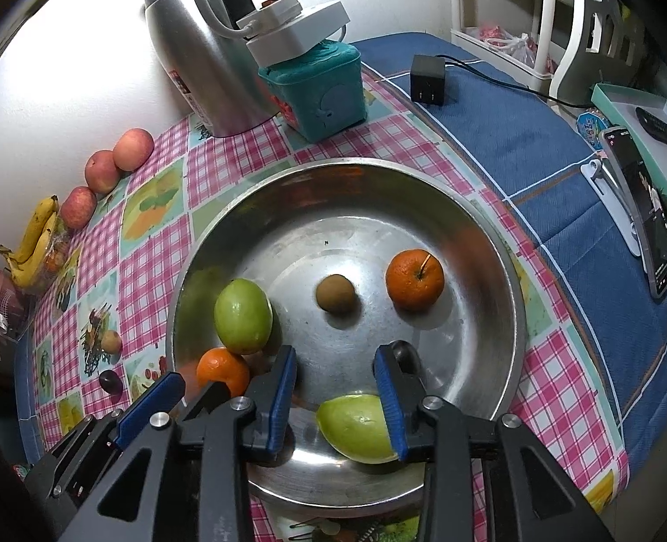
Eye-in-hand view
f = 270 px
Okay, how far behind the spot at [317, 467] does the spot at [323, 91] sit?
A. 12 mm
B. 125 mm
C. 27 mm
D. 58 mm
D
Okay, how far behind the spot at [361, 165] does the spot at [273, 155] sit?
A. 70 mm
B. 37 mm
A
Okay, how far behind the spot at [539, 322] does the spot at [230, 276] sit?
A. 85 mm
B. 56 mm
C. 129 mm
B
